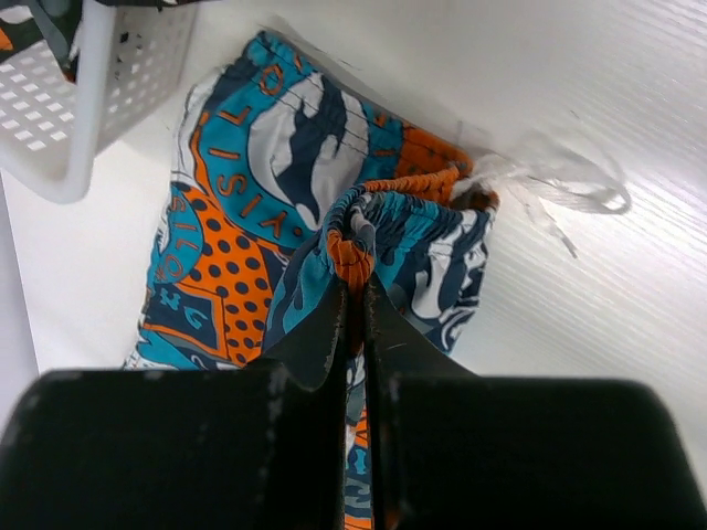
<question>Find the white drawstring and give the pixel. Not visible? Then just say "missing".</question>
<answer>x=563, y=190</answer>
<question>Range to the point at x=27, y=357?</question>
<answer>0.575 meters</answer>
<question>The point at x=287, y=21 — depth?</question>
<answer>0.274 meters</answer>
